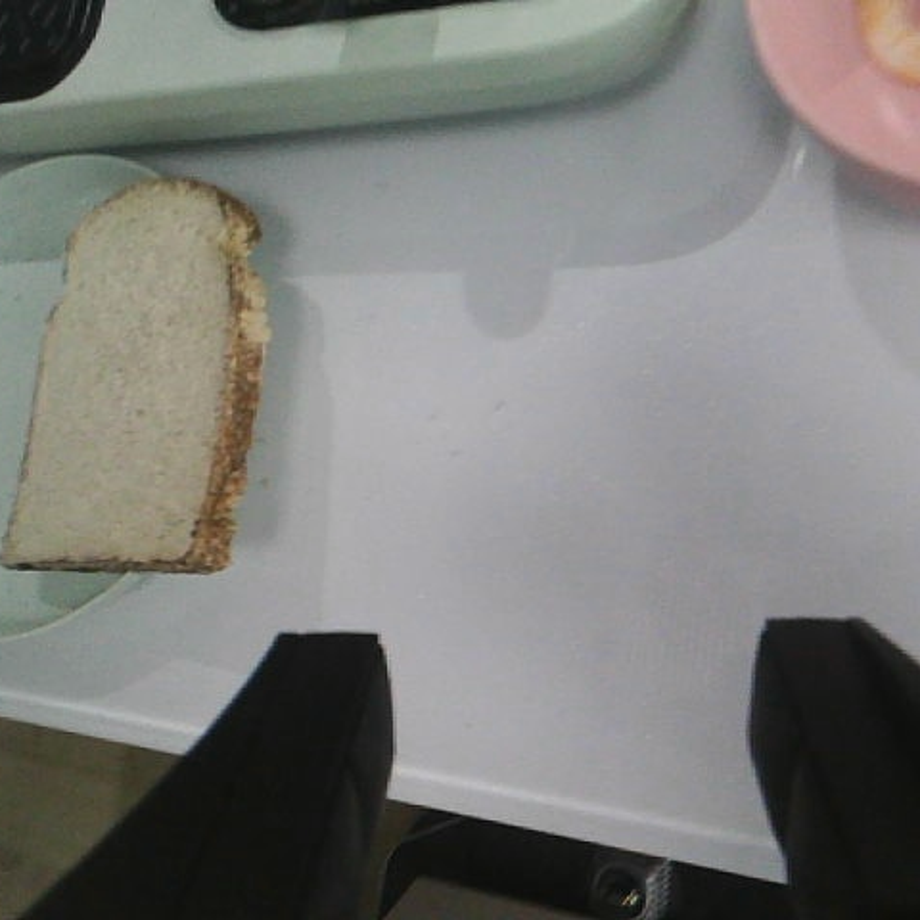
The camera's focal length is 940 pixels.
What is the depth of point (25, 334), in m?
0.38
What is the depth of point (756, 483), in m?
0.27
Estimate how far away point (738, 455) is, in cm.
27.5
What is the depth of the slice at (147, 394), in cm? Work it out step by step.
Actual size: about 13.2 cm
Opposite edges: (113, 569), (190, 180)
Size in pixels = sqrt((190 - 113)^2 + (569 - 180)^2) = 397 px
Distance from the camera = focal length * actual size / size in pixels = 940 * 13.2 / 397 = 31.3 cm
